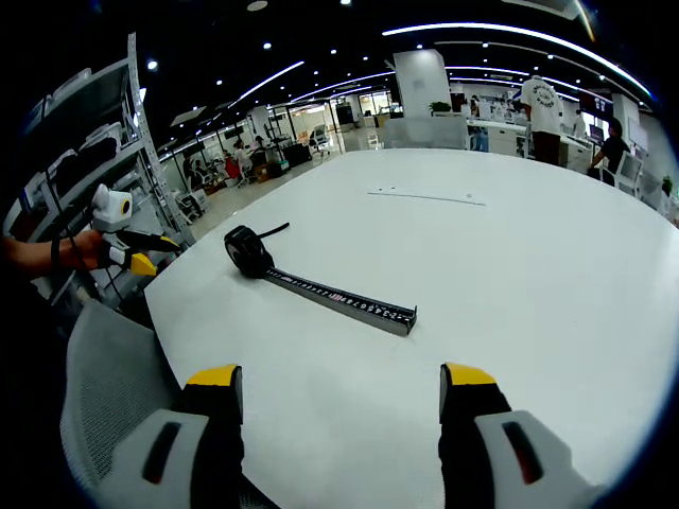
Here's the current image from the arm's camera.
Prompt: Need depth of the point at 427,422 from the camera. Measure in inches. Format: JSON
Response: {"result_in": 5.8}

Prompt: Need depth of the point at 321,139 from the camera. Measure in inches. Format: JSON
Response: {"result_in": 198.8}

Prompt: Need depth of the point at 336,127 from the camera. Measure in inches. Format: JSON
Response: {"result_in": 200.5}

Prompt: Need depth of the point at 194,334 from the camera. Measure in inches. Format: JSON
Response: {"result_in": 11.5}

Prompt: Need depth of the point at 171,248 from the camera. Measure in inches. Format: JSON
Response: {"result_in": 12.5}

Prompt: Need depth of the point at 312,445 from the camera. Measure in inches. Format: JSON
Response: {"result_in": 5.9}

